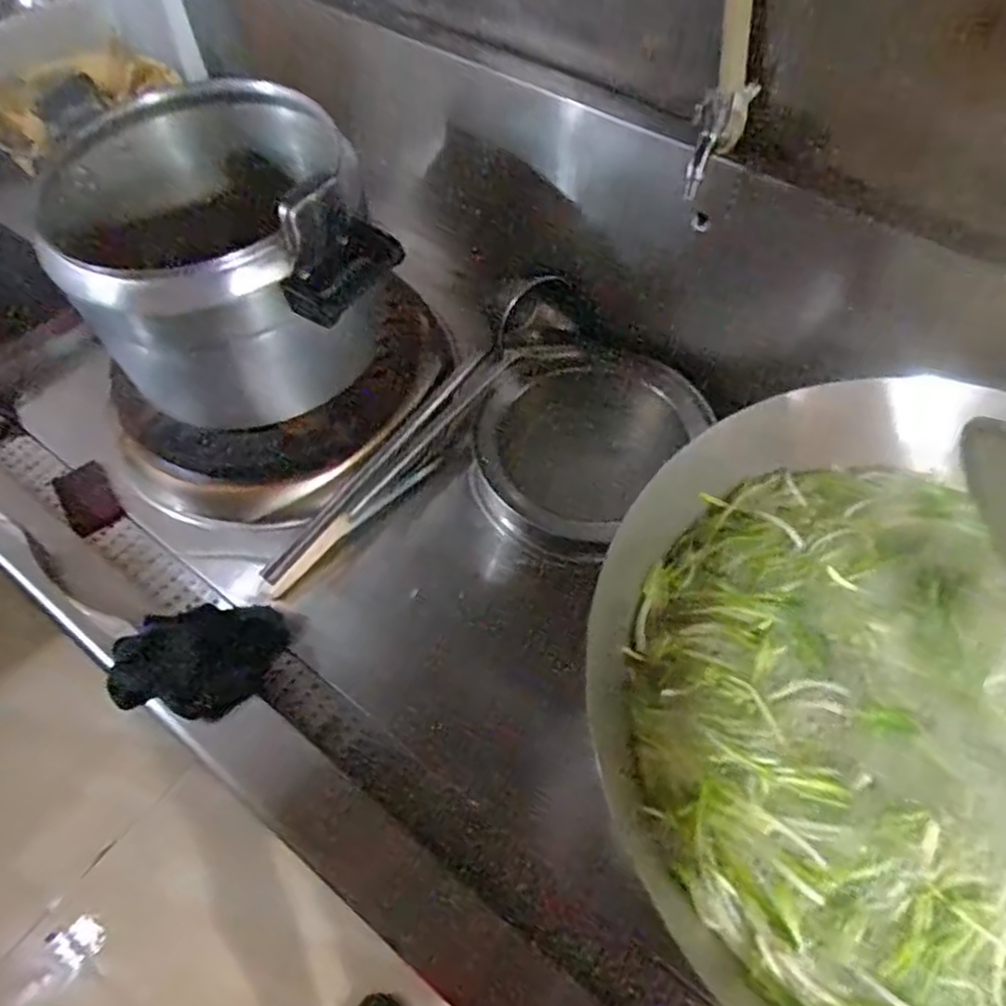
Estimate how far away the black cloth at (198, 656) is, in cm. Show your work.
Opposite edges: (111, 649), (282, 653)
Actual span ≈ 18.0 cm
Apparent span = √((282 - 111)² + (653 - 649)²) = 171 px
Focal length ≈ 710 px
Distance from the camera = focal length · actual span / apparent span = 710 · 18.0 / 171 = 74.7 cm
